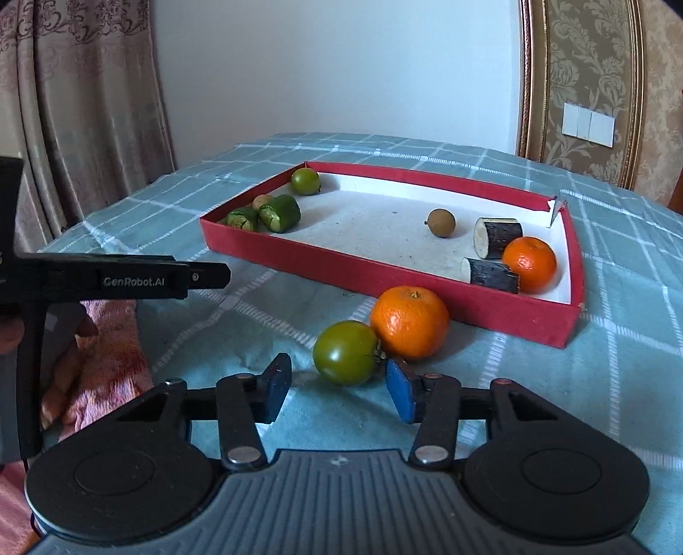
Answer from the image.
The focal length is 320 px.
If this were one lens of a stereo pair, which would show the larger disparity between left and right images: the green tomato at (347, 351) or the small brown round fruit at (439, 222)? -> the green tomato
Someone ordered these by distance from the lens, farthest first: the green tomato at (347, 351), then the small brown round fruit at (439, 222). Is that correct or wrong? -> wrong
